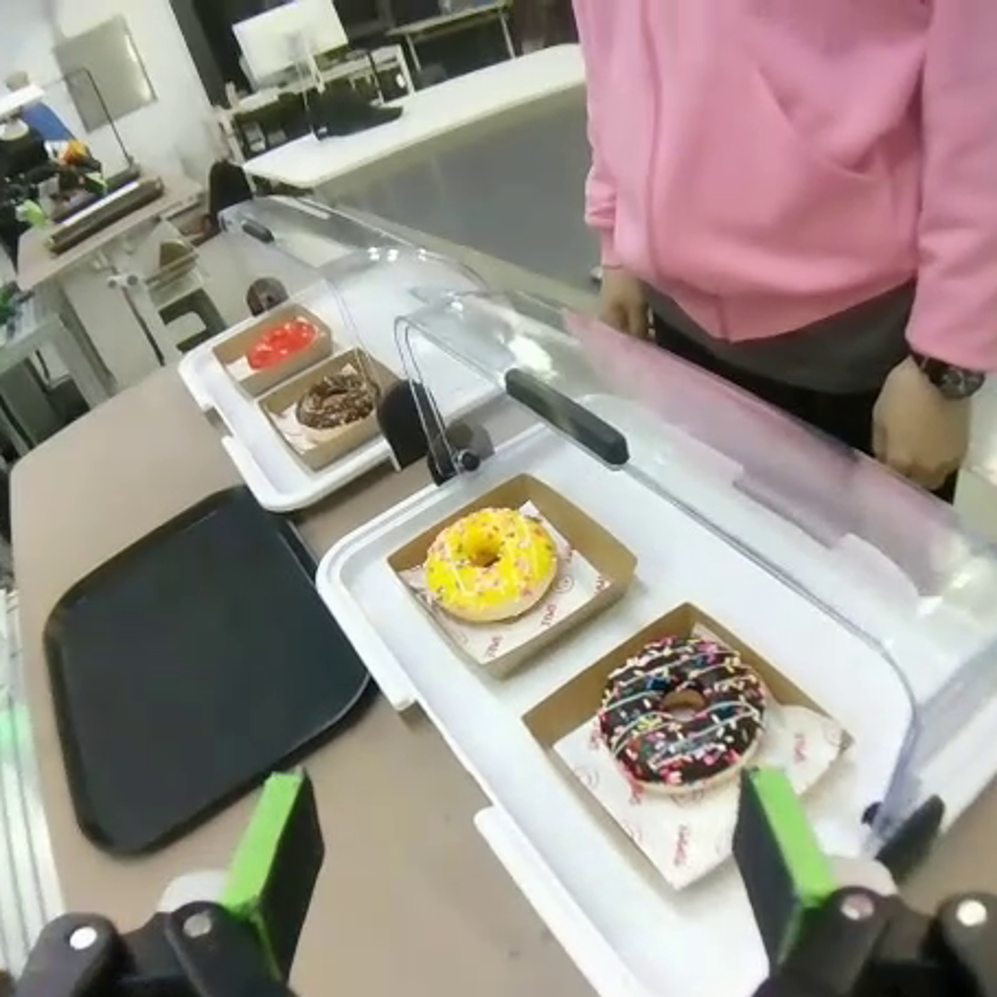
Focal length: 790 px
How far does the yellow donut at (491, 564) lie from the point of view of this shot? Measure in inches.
22.4 in.
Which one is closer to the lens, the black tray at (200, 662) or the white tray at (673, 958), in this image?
The white tray.
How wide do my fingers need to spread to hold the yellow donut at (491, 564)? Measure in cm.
9.3 cm.
